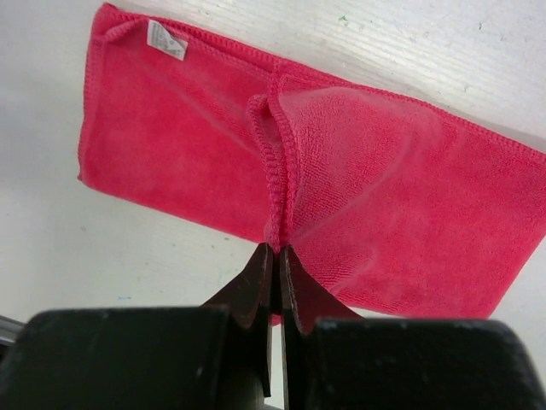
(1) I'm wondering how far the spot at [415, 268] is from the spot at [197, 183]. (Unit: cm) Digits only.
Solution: 18.6
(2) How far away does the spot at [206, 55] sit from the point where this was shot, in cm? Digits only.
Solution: 23.0
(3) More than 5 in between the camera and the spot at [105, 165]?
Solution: Yes
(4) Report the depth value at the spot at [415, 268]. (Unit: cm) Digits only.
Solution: 26.6
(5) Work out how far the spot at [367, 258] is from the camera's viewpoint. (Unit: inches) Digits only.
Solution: 10.0
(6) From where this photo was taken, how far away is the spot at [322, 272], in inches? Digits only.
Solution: 9.1
